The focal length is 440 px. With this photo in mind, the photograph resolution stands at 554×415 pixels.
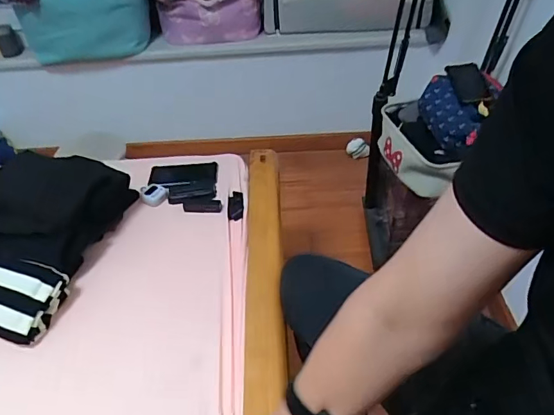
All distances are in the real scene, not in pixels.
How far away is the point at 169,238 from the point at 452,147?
0.697 metres

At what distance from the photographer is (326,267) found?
0.797 m

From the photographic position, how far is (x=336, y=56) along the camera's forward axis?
1.796 metres

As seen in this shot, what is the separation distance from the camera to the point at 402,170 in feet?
3.813

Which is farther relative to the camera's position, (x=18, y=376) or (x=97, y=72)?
(x=97, y=72)

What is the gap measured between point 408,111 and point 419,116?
0.230 ft

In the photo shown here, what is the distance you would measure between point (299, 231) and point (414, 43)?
2.562 feet

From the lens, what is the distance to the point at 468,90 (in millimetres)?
1143

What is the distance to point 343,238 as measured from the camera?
1.626 m

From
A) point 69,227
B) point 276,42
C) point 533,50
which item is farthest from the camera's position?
point 276,42

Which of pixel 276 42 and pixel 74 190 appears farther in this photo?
pixel 276 42

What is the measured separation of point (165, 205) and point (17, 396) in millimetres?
479

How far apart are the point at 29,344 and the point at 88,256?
20.8 cm

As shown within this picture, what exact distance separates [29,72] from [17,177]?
102.2cm

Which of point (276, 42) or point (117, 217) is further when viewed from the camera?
point (276, 42)

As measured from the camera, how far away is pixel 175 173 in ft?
3.580

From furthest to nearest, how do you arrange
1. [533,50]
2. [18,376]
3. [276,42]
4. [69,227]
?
[276,42] → [69,227] → [18,376] → [533,50]

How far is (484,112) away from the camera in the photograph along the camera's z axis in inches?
42.20

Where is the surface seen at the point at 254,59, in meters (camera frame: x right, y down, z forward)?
(-0.088, -0.570, 1.719)

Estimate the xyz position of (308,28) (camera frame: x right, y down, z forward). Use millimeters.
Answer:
(114, -664, 1666)

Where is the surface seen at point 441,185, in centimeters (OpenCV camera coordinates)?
(40.1, -5.5, 112.6)

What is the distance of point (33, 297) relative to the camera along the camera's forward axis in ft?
2.440

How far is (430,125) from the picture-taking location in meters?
1.140
